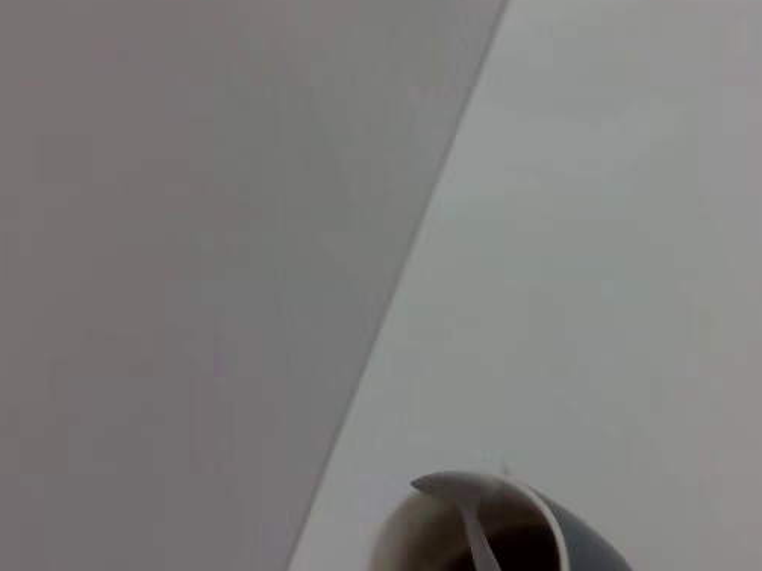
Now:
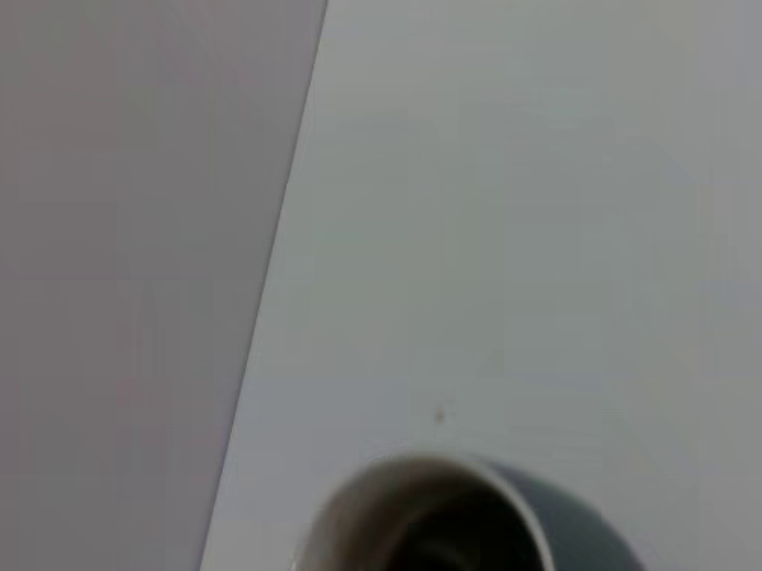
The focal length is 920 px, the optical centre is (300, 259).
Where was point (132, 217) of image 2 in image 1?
[272, 270]
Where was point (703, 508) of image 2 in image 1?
[711, 562]
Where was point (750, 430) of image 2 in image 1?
[758, 504]
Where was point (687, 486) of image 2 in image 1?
[700, 544]
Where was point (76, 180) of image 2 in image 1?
[235, 235]
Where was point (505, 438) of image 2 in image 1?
[555, 490]
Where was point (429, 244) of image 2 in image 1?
[511, 326]
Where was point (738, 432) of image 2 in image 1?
[748, 504]
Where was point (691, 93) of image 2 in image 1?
[745, 227]
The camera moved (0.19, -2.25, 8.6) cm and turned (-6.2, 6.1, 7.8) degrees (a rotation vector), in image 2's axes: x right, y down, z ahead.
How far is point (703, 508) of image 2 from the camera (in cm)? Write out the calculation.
Same point in image 1: (711, 562)
Lens distortion: small
Without the rotation = (711, 562) rotated by (6.2, -6.1, -7.8) degrees = (618, 398)
Parallax in y = 398 − 508 = -110 px
Pixels from centre = 398 − 259 = 139 px
Depth = (focal length × move down − pixels from centre × move ahead) / parallax = (920 × (-2.25) − 139 × 8.6) / (-110) = (-2070 − 1195.4) / (-110) = -3265.4 / (-110) = 29.7 cm
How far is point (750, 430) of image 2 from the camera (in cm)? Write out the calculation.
Same point in image 1: (758, 504)
Lens distortion: small
Without the rotation = (758, 504) rotated by (6.2, -6.1, -7.8) degrees = (655, 338)
Parallax in x = 655 − 750 = -95 px
Pixels from centre = 655 − 300 = 355 px
Depth = (focal length × move right − pixels from centre × move ahead) / parallax = (920 × 0.19 − 355 × 8.6) / (-95) = (174.8 − 3053) / (-95) = -2878.2 / (-95) = 30.3 cm
